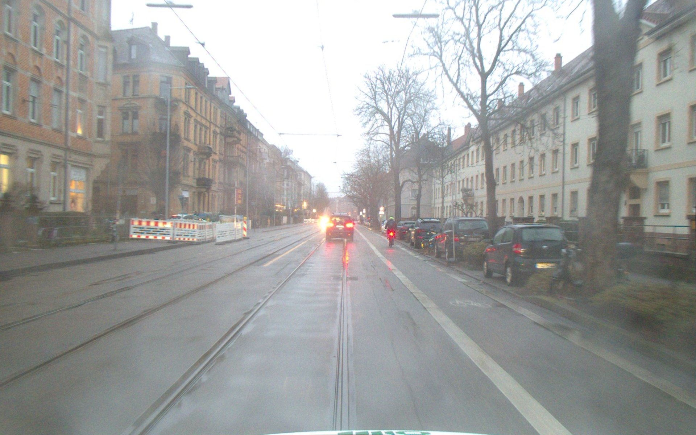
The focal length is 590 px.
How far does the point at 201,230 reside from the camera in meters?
33.6

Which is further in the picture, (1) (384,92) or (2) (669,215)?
(1) (384,92)

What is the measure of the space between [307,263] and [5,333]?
12.8 m

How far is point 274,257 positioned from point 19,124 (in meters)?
17.6

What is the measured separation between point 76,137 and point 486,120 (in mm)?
26898

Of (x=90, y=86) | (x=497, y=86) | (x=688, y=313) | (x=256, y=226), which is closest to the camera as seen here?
(x=688, y=313)

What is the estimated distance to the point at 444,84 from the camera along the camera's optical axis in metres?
23.7

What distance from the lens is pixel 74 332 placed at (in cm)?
750

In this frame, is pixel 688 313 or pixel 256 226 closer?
pixel 688 313

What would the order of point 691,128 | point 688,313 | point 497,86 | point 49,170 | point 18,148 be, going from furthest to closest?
point 49,170 → point 18,148 → point 691,128 → point 497,86 → point 688,313

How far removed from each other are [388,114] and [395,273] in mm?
34006

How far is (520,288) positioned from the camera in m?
14.7

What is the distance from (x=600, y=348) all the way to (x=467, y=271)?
11951 millimetres

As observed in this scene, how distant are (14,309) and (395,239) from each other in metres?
26.3

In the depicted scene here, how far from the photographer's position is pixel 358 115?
5115cm

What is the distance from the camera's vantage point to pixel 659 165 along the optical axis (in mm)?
28112

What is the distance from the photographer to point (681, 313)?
25.4 feet

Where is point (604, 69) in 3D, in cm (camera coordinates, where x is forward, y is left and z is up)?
(1035, -443, 243)

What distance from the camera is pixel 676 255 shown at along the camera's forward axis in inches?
621

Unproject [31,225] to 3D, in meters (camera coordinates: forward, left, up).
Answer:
(20.71, 11.40, -0.39)

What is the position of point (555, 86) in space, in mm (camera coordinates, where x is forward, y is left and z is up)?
(20297, -7013, 4202)

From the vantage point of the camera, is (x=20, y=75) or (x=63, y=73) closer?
(x=20, y=75)

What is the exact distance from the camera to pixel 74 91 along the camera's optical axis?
35.7 m
